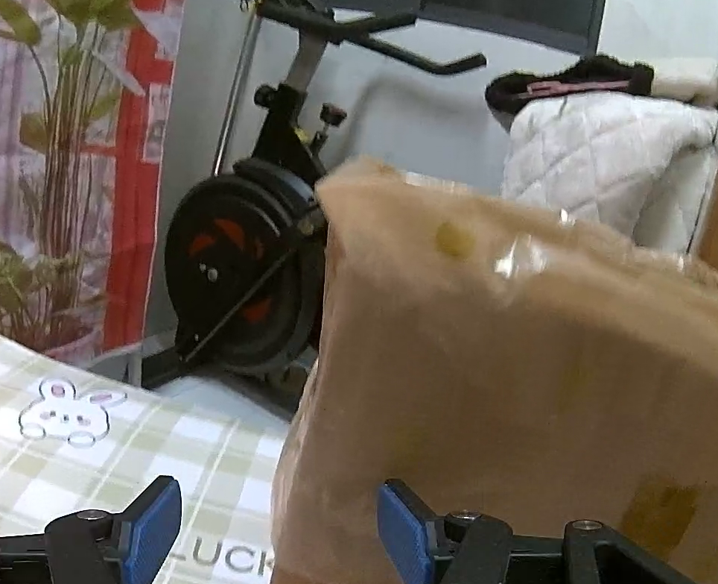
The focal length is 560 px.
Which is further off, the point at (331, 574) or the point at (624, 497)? point at (331, 574)
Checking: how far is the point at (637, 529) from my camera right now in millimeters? 158
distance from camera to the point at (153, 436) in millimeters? 385
